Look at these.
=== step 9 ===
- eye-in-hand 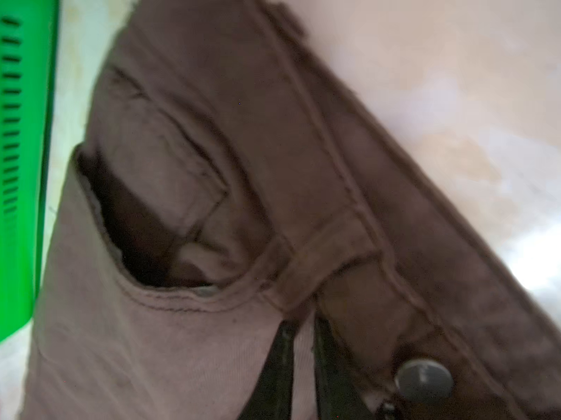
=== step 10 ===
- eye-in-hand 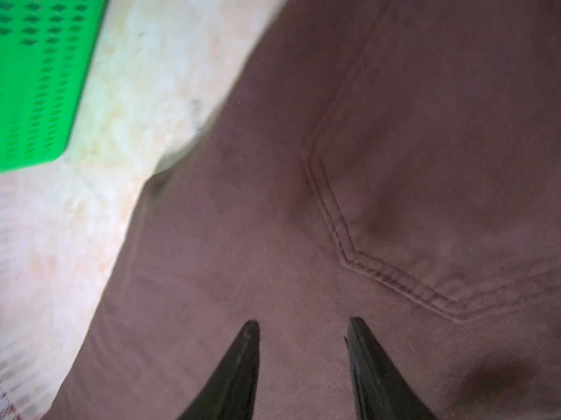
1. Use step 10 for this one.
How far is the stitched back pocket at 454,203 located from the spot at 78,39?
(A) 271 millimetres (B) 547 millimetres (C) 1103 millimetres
A
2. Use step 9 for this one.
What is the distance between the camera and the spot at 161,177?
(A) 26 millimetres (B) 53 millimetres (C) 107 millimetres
C
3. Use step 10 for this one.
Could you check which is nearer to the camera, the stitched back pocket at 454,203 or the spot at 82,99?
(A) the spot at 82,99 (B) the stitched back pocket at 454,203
B
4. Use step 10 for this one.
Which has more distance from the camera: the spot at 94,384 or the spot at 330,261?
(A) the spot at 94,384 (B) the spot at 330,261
A
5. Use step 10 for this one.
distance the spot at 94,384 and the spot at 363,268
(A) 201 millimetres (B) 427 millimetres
B
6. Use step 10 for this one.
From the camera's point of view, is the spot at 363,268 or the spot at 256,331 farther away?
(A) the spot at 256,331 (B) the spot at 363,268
B
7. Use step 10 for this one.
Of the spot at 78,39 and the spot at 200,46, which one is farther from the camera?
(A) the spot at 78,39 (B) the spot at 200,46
A
